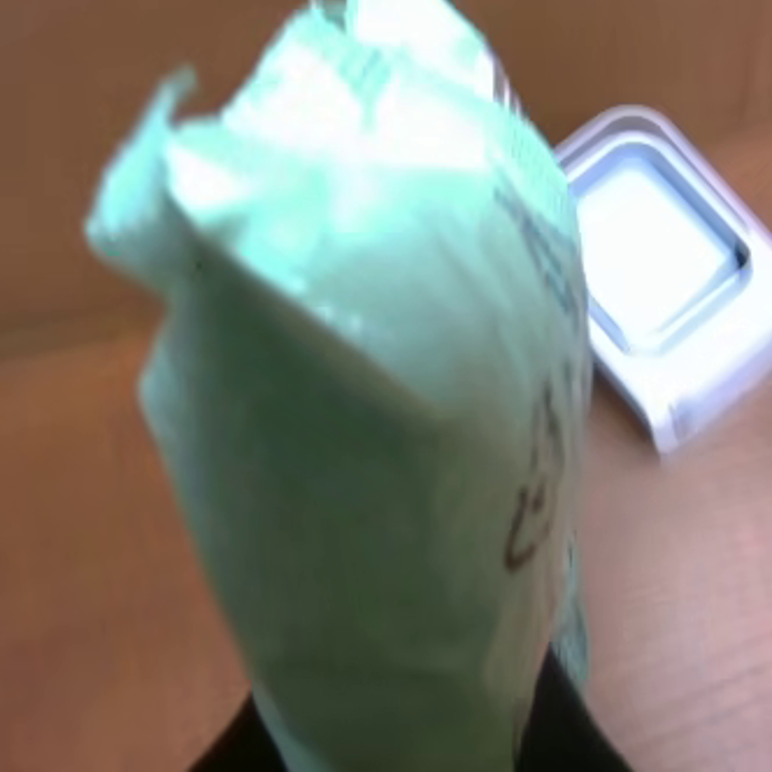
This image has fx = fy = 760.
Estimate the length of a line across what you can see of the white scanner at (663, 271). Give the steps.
Real size ~ 14.7 cm
Endpoints: (568, 141), (749, 389)
Size in pixels = sqrt((749 - 568)**2 + (389 - 141)**2) = 307 px
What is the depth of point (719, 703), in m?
0.322
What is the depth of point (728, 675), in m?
0.325
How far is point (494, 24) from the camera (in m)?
0.347
